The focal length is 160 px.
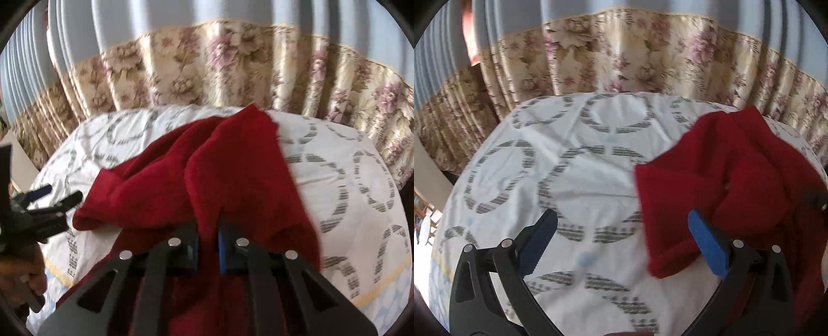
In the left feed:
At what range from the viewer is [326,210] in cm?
17.9

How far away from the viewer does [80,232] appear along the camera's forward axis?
0.185 meters

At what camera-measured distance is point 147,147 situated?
0.875 feet

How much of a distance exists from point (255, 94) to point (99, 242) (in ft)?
2.142

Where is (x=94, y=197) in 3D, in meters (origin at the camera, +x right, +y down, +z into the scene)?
(-0.177, 0.044, 0.202)

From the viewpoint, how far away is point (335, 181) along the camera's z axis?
0.209m

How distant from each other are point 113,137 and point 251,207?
37.0 cm

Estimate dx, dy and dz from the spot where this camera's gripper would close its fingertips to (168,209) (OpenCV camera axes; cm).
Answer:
(-4.1, 0.4, 2.7)

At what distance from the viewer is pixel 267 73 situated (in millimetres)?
461

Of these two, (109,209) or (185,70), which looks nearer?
(109,209)

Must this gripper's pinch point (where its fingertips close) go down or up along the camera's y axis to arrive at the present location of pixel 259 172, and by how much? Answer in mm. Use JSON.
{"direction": "up", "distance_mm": 34}

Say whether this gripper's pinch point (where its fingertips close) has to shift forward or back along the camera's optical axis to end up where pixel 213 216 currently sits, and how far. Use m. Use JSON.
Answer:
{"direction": "back", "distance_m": 0.019}

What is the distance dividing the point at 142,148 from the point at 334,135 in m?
0.450

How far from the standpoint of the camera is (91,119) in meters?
0.467

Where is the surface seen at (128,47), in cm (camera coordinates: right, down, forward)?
(-31.9, -49.8, 44.2)

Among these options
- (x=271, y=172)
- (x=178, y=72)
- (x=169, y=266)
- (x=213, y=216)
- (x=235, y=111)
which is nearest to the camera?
(x=169, y=266)

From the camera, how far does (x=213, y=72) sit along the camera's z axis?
1.408 feet

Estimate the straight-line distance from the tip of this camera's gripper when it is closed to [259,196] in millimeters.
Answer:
69

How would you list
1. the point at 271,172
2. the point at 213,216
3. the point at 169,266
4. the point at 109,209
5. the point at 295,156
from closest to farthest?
the point at 169,266 → the point at 213,216 → the point at 109,209 → the point at 271,172 → the point at 295,156

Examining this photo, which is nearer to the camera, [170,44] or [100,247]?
[100,247]

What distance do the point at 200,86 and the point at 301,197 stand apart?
53.4cm

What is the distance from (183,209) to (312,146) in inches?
10.90

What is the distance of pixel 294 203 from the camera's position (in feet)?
0.567

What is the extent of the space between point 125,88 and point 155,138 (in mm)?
445

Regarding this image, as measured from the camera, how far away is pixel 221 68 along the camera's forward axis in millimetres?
396

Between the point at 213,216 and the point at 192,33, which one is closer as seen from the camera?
the point at 213,216

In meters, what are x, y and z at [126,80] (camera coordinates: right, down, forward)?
(-0.345, -0.386, 0.540)
